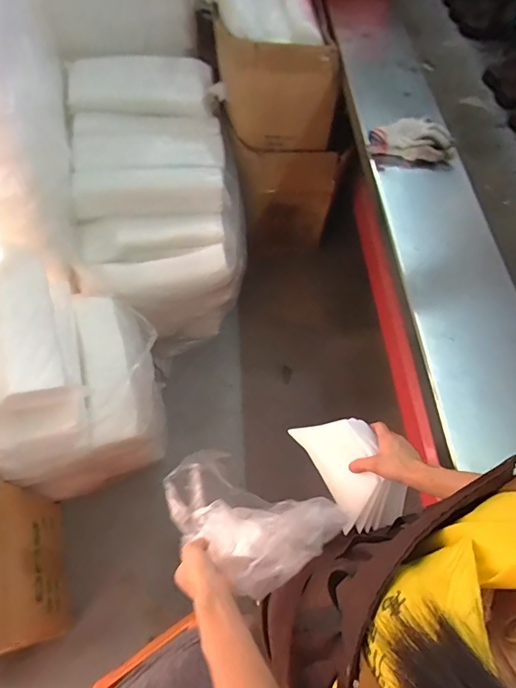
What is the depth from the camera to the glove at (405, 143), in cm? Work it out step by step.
Edge pixels: (368, 138), (454, 142)
Physical span across the line of sight ≈ 21.3 cm
Span in the image = √((454 − 368)² + (142 − 138)²) = 86 px
Focal length ≈ 430 px
Distance = focal length × physical span / span in the image = 430 × 21.3 / 86 = 106.5 cm
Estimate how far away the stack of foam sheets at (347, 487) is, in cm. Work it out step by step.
Edge pixels: (327, 423), (384, 526)
Physical span across the line of sight ≈ 19.0 cm
Span in the image = √((384 − 327)² + (526 − 423)²) = 118 px
Distance = focal length × physical span / span in the image = 430 × 19.0 / 118 = 69.2 cm
